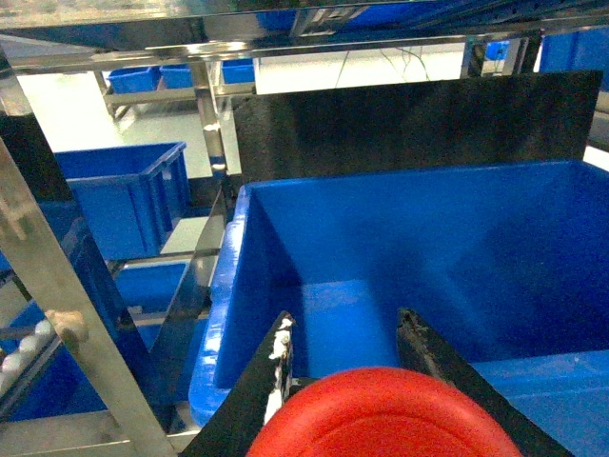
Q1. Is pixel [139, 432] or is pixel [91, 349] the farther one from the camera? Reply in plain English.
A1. Measured from the camera, the farther of pixel [139, 432] and pixel [91, 349] is pixel [139, 432].

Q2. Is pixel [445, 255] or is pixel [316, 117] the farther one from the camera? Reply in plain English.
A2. Measured from the camera, the farther of pixel [445, 255] and pixel [316, 117] is pixel [445, 255].

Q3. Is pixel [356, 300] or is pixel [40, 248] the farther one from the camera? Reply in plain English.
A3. Measured from the camera, the farther of pixel [356, 300] and pixel [40, 248] is pixel [356, 300].

